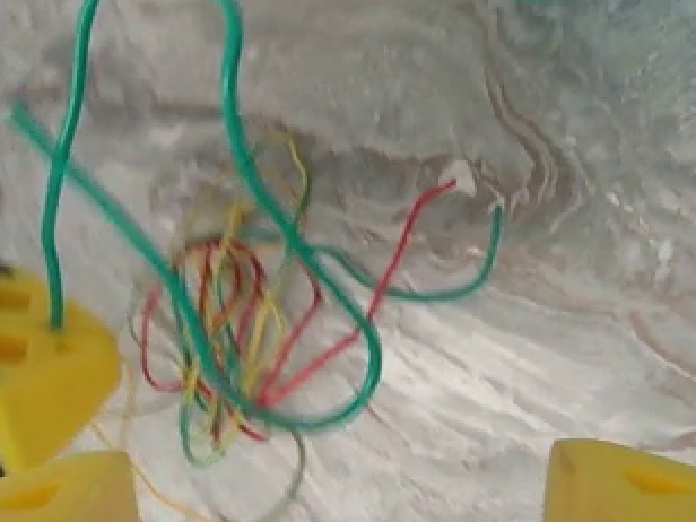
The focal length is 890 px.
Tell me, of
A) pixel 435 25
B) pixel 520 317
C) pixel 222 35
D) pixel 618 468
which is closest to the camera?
pixel 618 468

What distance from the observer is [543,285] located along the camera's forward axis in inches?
14.77

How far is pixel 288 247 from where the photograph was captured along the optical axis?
18.40 inches

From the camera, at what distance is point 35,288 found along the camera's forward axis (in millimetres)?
239

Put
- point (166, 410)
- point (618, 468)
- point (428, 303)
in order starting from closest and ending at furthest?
point (618, 468) → point (428, 303) → point (166, 410)

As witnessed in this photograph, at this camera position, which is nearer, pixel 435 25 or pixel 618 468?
pixel 618 468

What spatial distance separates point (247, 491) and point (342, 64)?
227 millimetres

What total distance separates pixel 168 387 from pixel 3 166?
0.923 feet

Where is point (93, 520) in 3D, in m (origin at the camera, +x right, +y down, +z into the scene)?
(-0.023, 0.023, 0.083)

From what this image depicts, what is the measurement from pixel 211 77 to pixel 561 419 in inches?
12.11

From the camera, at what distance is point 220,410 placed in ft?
1.549

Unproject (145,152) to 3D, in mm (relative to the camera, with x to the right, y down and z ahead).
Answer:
(-131, -71, 567)

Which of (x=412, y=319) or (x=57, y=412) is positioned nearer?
(x=57, y=412)

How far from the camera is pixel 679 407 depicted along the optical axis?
0.332 metres

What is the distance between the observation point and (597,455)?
3.48 inches

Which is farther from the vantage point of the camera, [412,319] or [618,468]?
[412,319]

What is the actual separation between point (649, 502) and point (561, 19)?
13.86 inches

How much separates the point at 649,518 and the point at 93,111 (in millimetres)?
593

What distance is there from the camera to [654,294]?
0.346 metres

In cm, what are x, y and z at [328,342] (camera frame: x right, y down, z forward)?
(-1.0, 3.8, 43.8)

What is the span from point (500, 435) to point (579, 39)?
0.576ft

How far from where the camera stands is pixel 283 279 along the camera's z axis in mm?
468

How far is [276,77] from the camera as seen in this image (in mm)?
507
